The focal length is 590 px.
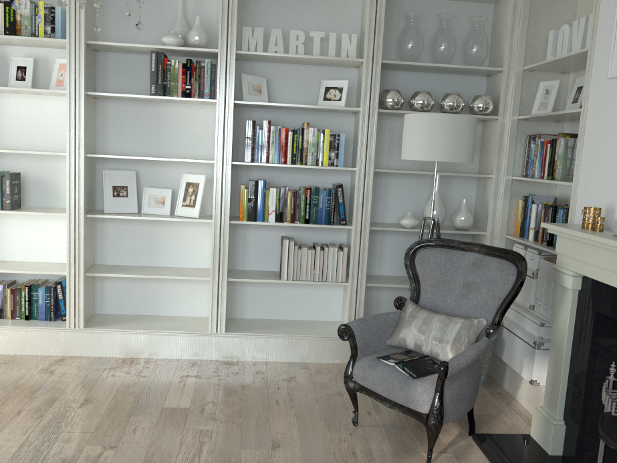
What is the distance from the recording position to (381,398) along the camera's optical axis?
307cm

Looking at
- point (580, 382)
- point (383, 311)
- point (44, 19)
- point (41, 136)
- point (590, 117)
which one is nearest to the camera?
point (580, 382)

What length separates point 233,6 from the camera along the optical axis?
3.86 metres

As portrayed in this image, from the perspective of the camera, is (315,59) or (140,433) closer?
(140,433)

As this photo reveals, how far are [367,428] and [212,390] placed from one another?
1000 mm

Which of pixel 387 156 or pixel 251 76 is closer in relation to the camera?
pixel 251 76

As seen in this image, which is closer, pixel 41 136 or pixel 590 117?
pixel 590 117

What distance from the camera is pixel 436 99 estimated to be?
444 cm

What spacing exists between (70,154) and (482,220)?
294cm

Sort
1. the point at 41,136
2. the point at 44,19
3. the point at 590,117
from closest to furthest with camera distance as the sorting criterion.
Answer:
the point at 590,117, the point at 44,19, the point at 41,136

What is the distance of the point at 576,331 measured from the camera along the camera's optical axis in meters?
2.95

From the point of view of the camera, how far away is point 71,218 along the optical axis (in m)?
3.95

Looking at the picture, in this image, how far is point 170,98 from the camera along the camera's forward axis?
12.9 ft

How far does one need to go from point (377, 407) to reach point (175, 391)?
4.01ft

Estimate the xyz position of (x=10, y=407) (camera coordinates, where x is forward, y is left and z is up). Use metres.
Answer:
(3.23, 1.65, -0.97)

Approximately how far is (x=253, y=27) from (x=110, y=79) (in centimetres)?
109

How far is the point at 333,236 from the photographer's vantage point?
4.51 metres

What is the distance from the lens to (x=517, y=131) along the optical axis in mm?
4113

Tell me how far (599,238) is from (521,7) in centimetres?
209

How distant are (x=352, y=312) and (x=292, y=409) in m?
0.99

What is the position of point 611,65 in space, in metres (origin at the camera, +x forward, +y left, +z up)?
(2.93, -1.48, 0.81)

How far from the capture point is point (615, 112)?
2916 millimetres

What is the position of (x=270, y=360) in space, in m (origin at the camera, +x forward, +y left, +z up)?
(4.19, 0.27, -0.91)
